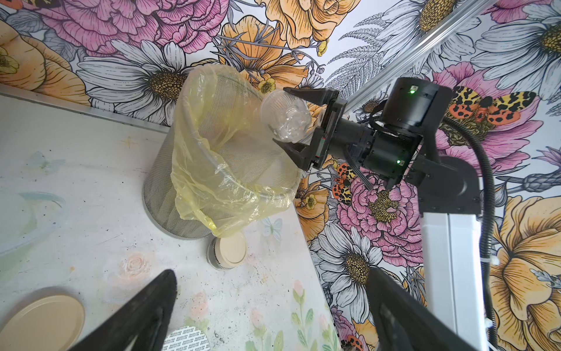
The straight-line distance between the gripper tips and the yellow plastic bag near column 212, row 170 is 7.2 in.
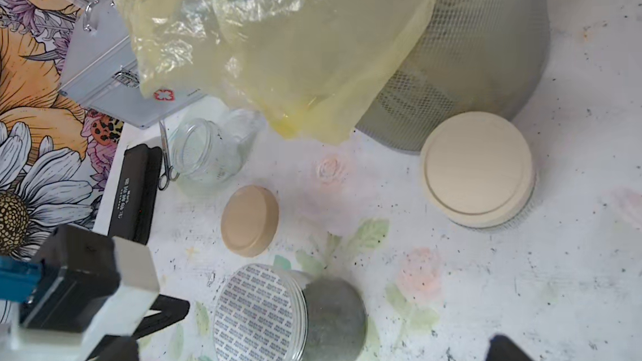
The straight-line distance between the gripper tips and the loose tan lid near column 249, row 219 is 15.3 in.
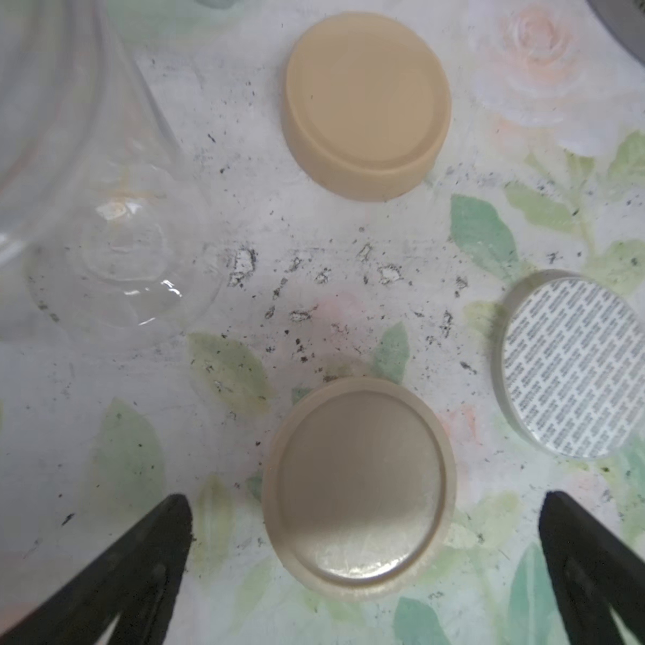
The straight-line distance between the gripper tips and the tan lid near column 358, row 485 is 1.9 in.
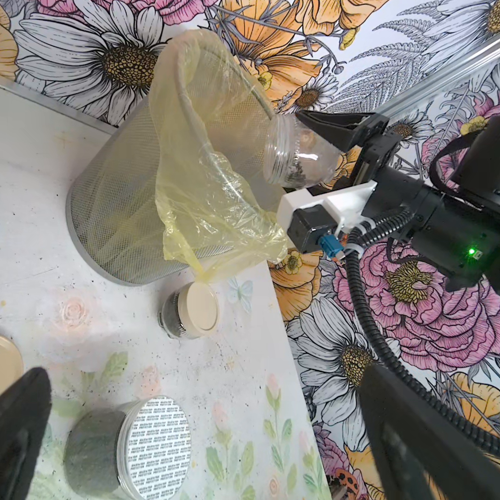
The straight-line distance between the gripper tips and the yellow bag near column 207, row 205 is 9.1 in.
